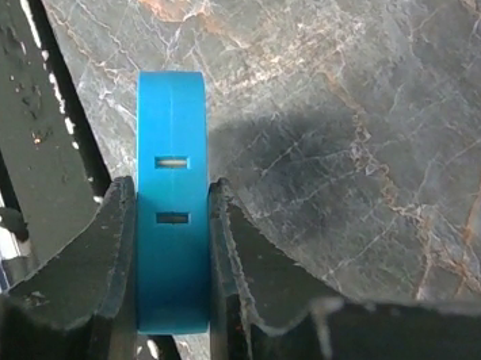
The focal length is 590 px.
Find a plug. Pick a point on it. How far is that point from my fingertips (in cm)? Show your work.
Where the fingertips would meet: pixel (177, 189), depth ≈ 15.0 cm
Plug: pixel (171, 137), depth ≈ 13.5 cm
Forward = object depth − fingertip depth = 13.5 − 15.0 = -1.5 cm
Right of the fingertips ≈ -0.1 cm
Down from the fingertips ≈ -1.4 cm
Distance = √(forward² + right² + down²) = √((-1.5)² + (-0.1)² + (-1.4)²) = 2.1 cm
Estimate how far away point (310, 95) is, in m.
0.189
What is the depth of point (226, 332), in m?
0.077
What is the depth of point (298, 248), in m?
0.189
